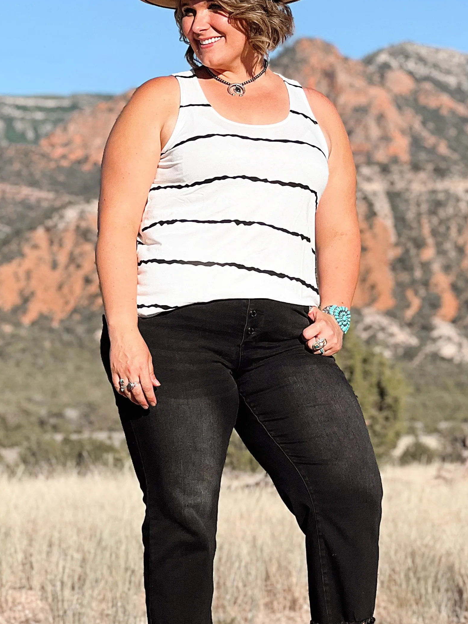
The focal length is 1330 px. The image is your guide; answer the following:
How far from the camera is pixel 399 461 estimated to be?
876 inches

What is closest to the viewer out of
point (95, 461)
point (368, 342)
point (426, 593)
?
point (426, 593)

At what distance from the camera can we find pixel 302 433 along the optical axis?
3.61 meters

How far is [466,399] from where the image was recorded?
1700 inches

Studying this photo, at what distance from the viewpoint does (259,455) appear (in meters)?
3.83

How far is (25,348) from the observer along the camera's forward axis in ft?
187

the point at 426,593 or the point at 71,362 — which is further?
the point at 71,362

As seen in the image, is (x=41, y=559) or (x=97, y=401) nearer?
(x=41, y=559)

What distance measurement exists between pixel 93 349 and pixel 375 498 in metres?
52.4

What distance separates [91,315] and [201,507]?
207 ft

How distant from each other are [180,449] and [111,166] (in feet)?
2.63

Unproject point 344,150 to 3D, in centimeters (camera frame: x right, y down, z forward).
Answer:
(33, -48, 401)

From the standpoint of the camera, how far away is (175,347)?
364cm

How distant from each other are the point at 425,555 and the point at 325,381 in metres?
4.19

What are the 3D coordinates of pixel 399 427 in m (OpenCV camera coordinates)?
(2.44, 1.70, 19.45)

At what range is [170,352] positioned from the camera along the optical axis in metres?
3.65

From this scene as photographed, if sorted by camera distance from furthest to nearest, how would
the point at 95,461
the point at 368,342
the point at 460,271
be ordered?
the point at 460,271, the point at 368,342, the point at 95,461

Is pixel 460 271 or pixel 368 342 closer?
pixel 368 342

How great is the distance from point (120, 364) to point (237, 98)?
0.83 metres

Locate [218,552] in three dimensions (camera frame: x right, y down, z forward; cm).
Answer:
(-9, 145, 797)

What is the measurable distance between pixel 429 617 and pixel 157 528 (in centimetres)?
356

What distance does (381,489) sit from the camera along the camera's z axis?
3621mm

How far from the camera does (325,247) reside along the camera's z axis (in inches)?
156
